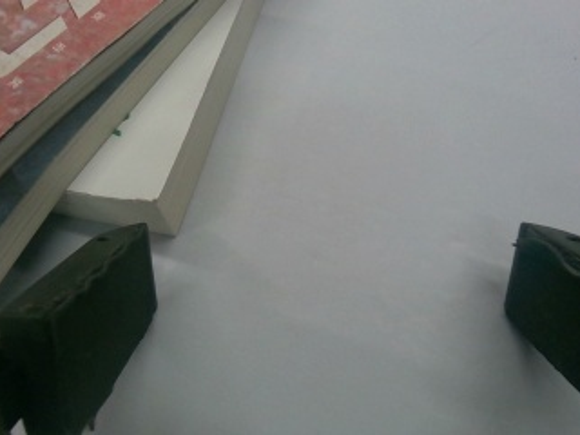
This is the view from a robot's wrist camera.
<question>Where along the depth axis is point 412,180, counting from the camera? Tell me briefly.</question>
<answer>From the viewpoint of this photo, point 412,180 is 114 millimeters away.</answer>
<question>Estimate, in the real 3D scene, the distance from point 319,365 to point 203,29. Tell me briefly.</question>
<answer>The straight-line distance between point 319,365 and point 203,29 is 100 millimeters.</answer>
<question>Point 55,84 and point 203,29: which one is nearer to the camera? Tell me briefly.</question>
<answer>Looking at point 55,84 and point 203,29, the camera sits closer to point 55,84.</answer>
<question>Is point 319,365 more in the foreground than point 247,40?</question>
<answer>Yes.</answer>
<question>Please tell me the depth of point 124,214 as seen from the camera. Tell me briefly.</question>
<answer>The camera sees point 124,214 at a depth of 100 millimeters.</answer>
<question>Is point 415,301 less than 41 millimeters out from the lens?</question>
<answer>No.</answer>
